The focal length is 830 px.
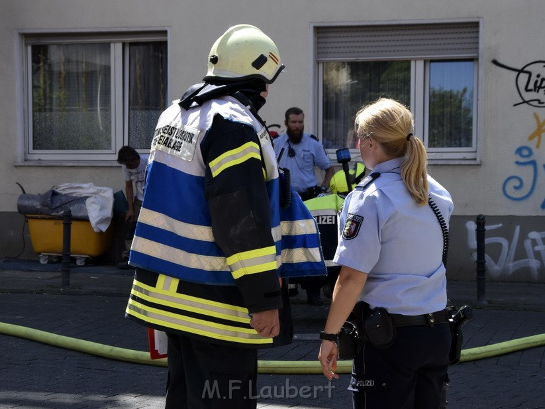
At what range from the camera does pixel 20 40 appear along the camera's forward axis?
41.0 feet

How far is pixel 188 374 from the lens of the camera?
3241mm

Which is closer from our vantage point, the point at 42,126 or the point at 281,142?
the point at 281,142

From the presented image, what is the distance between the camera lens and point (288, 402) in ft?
17.3

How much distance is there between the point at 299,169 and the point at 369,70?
7.52 feet

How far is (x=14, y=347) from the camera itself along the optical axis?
671 cm

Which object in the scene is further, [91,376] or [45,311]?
[45,311]

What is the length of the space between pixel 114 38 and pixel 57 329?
610 centimetres

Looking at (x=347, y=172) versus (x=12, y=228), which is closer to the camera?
(x=347, y=172)

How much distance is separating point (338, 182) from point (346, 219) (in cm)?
477

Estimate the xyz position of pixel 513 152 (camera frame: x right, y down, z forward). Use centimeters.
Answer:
(317, -69, 1092)

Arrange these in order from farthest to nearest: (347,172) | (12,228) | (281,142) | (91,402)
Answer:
(12,228), (281,142), (347,172), (91,402)

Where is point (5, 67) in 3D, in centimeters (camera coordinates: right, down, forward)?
(-403, -207, 1248)

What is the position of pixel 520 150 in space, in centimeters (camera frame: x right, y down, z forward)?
(326, -71, 1090)

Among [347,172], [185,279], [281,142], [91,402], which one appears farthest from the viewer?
[281,142]

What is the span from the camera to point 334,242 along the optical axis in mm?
7566

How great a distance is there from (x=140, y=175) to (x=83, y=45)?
2.53 metres

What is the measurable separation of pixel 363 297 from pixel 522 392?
2.89 metres

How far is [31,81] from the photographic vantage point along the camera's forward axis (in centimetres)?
1279

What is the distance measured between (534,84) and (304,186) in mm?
3341

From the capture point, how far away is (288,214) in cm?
336

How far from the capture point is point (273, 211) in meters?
3.19

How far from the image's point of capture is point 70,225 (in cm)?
997
